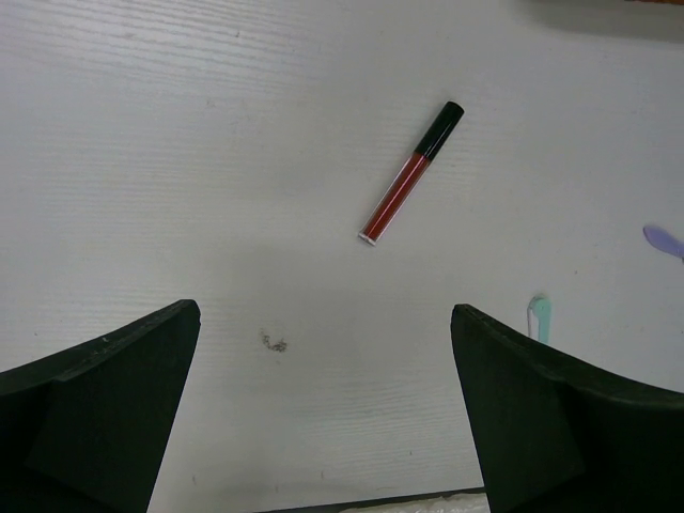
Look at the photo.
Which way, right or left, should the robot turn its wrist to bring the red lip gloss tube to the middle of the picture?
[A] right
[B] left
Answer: [A] right
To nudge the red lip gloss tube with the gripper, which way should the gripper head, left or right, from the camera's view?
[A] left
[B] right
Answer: [B] right
